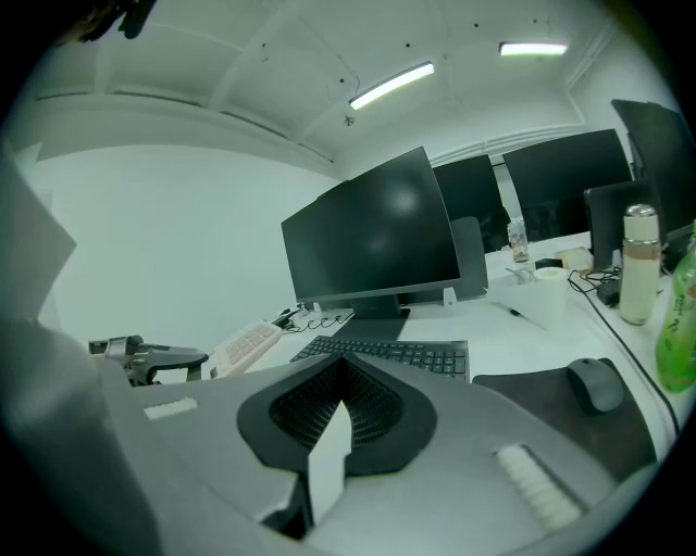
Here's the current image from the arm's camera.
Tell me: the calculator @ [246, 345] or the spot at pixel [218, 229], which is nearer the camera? The calculator @ [246, 345].
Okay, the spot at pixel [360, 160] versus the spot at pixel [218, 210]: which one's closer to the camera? The spot at pixel [218, 210].
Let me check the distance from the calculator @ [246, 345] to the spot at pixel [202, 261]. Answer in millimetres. 1327 millimetres.
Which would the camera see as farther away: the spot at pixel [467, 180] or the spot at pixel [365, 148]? The spot at pixel [365, 148].
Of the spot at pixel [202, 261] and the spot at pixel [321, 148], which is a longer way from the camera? The spot at pixel [321, 148].
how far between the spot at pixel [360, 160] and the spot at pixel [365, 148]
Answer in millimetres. 243 millimetres.
